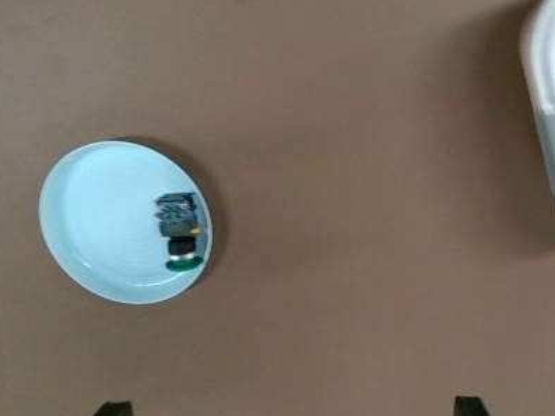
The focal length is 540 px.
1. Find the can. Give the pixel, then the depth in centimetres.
This image doesn't seem to have a can in it.
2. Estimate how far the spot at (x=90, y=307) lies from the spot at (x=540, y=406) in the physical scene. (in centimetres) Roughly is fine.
54 cm
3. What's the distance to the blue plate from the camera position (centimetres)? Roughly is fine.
61 cm
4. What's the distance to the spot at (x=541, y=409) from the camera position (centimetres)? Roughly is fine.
60 cm
